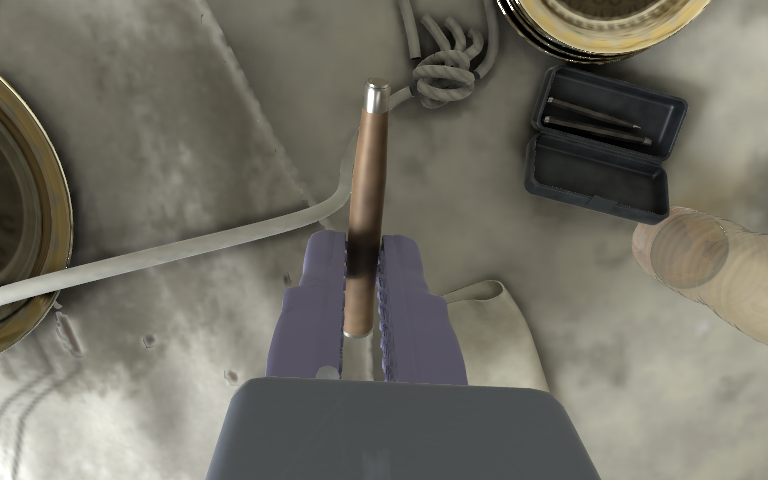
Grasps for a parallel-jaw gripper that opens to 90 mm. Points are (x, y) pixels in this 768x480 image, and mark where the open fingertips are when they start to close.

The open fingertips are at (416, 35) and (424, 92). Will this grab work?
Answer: No

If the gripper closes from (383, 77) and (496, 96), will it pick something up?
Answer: Yes

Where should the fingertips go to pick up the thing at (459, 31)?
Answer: [[430, 117], [447, 11]]

